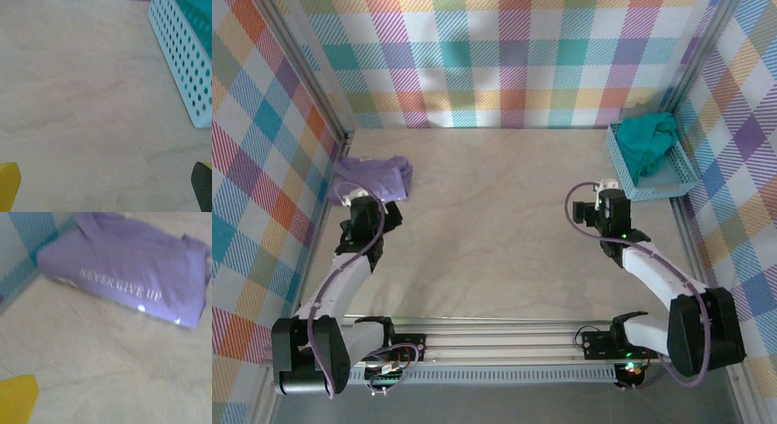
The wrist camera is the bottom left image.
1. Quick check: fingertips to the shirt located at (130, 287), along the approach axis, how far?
6.4 in.
